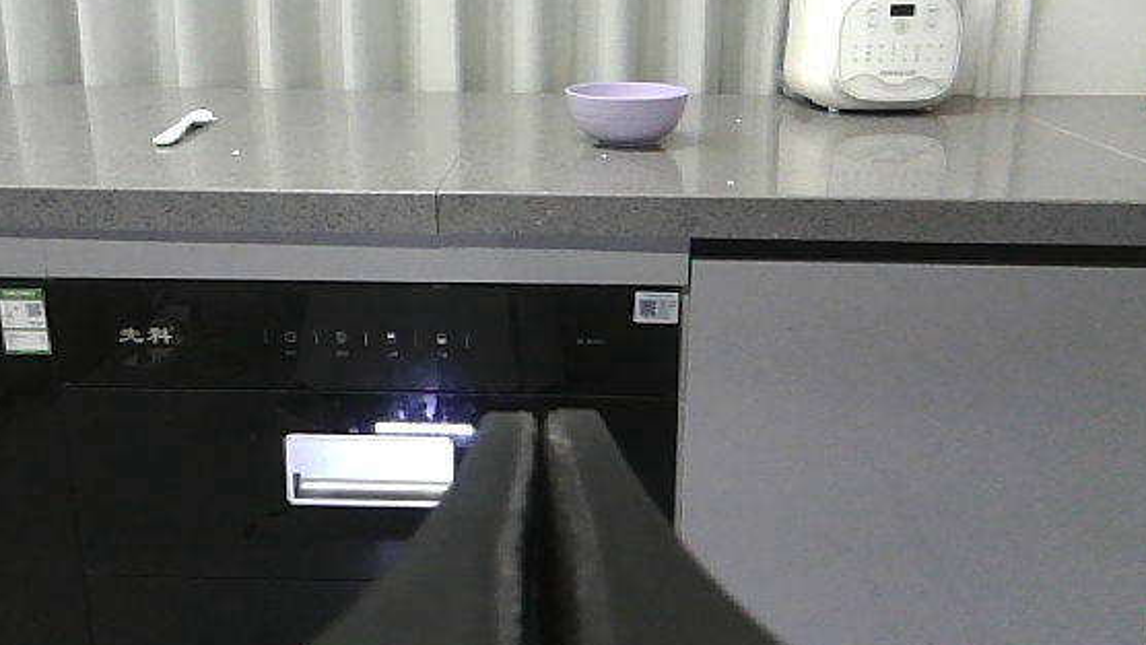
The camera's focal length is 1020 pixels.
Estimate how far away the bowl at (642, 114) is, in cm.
107.6
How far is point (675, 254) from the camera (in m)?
0.93
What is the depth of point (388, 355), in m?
0.97
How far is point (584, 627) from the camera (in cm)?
7.9
